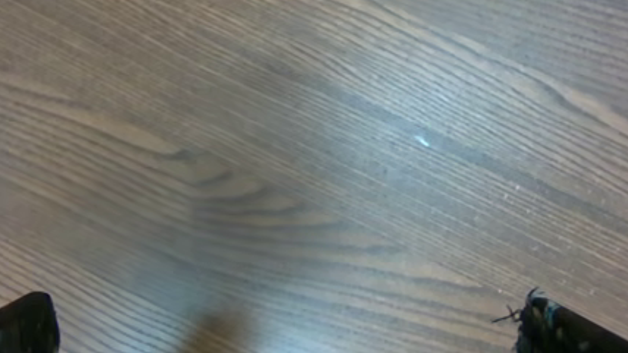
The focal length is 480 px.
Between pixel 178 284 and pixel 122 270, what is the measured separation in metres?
0.04

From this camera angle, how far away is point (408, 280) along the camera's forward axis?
37.2 cm

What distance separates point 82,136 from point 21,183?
6.3 centimetres

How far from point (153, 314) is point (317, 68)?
23.0 cm

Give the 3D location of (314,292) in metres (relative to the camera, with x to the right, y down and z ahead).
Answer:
(0.000, 0.089, 0.373)

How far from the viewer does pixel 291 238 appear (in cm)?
36.9

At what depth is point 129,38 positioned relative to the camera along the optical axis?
1.158 ft

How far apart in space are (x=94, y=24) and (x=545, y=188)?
365 millimetres

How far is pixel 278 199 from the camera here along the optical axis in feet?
1.20

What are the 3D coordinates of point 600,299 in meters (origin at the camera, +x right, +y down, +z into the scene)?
(0.217, 0.093, 0.375)

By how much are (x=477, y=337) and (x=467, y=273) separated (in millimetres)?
51

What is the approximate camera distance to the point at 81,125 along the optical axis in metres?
0.36

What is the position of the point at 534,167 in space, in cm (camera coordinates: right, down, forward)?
(16.5, -0.7, 36.5)

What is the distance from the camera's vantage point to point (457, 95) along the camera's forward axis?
359 mm

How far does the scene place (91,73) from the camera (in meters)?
0.35

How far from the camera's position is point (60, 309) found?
37.3 centimetres

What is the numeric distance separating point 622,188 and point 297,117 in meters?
0.25

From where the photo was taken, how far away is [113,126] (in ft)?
1.18

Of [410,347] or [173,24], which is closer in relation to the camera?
[173,24]
